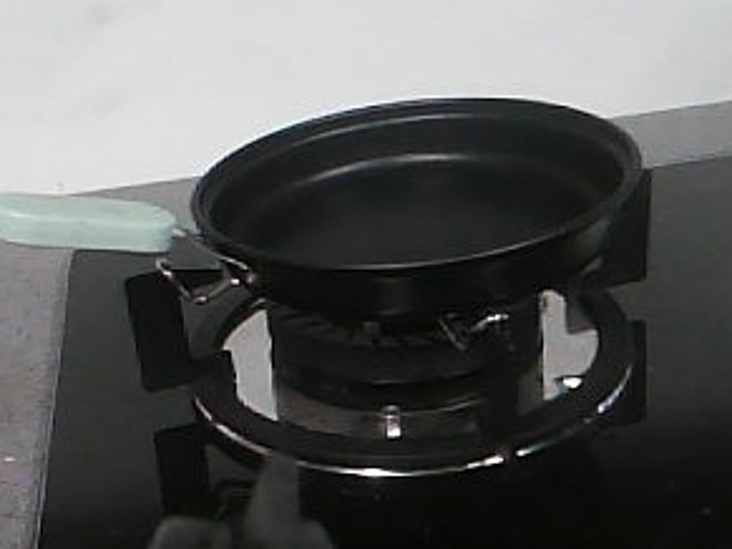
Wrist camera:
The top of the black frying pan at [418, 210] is 9 cm above the counter.
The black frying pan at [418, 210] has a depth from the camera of 51 cm.
